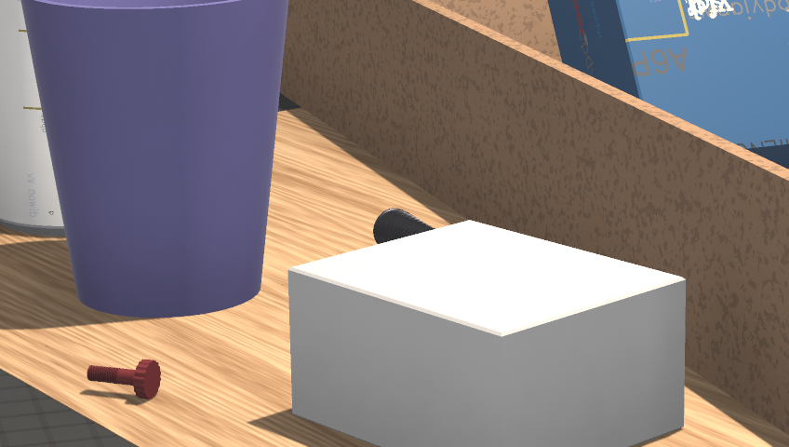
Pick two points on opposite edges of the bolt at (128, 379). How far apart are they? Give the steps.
True span ≈ 2.2 cm
Endpoints: (88, 379), (160, 379)
Span in the image = 160 − 88 = 72 px
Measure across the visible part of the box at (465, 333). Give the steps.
True span ≈ 11.5 cm
Endpoints: (290, 333), (684, 333)
Span in the image = 684 − 290 = 394 px
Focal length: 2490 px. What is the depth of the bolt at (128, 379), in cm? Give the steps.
Distance from the camera = focal length × true span / span in the image = 2490 × 2.2 / 72 = 76.1 cm
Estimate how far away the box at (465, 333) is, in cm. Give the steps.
Distance from the camera = focal length × true span / span in the image = 2490 × 11.5 / 394 = 72.7 cm
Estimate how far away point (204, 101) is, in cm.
81.2
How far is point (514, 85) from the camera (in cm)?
89.0
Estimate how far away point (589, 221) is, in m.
0.839
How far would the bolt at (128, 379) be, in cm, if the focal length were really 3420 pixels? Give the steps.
Distance from the camera = focal length × true span / span in the image = 3420 × 2.2 / 72 = 104.5 cm
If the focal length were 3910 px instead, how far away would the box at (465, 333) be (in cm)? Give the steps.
Distance from the camera = focal length × true span / span in the image = 3910 × 11.5 / 394 = 114.1 cm
